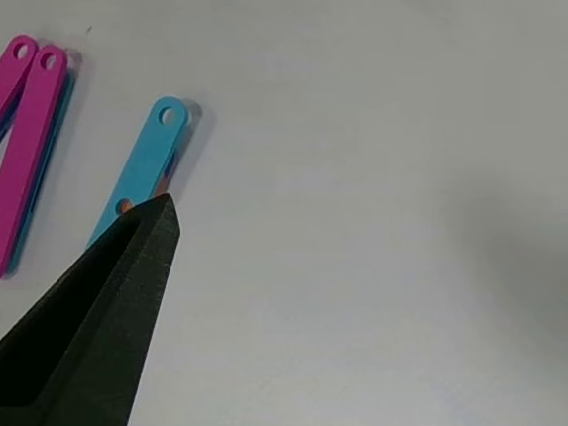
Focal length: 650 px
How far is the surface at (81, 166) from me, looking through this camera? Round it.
0.36 m.
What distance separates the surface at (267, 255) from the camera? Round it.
0.31 m.
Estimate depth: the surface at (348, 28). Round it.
0.31 m.
